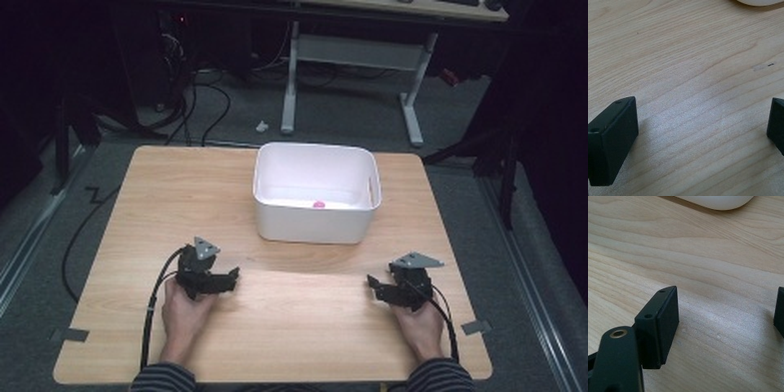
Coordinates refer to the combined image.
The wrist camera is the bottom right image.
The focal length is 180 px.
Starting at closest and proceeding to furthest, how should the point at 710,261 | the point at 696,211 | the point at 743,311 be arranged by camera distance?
the point at 743,311, the point at 710,261, the point at 696,211

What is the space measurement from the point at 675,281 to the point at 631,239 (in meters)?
0.054

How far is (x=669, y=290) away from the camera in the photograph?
0.289 feet

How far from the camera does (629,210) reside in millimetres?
165

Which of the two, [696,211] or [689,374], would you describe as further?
[696,211]

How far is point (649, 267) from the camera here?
0.427 ft

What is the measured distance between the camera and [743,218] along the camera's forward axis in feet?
0.475

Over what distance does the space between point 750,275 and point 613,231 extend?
0.115 meters

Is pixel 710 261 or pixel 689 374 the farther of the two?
pixel 710 261

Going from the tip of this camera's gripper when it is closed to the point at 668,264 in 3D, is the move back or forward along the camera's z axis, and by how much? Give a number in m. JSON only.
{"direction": "forward", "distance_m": 0.020}

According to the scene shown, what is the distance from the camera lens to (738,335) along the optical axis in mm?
98

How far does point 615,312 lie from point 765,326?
9.1 centimetres

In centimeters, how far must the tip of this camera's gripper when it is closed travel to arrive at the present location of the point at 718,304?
0.6

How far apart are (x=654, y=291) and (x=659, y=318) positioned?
54mm

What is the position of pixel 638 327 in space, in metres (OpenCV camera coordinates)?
(-0.017, 0.012, 0.068)

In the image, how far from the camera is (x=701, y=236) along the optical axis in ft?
0.458

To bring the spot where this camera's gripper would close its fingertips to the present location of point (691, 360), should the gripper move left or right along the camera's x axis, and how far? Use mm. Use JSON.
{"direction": "left", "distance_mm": 23}

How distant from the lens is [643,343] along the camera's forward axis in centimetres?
6.9

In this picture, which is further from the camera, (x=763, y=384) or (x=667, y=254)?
(x=667, y=254)

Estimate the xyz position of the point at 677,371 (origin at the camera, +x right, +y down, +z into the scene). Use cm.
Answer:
(-0.4, 4.0, 9.4)

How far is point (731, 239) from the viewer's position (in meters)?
0.135

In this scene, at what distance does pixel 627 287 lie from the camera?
124 mm

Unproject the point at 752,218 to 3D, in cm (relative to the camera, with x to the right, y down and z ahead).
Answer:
(5.6, -6.4, 14.4)

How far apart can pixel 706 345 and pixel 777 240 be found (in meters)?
0.097

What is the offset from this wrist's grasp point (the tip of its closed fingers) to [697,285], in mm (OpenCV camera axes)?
(-18, -12, 8)

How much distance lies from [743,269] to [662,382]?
85mm

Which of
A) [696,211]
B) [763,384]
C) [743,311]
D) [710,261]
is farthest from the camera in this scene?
[696,211]
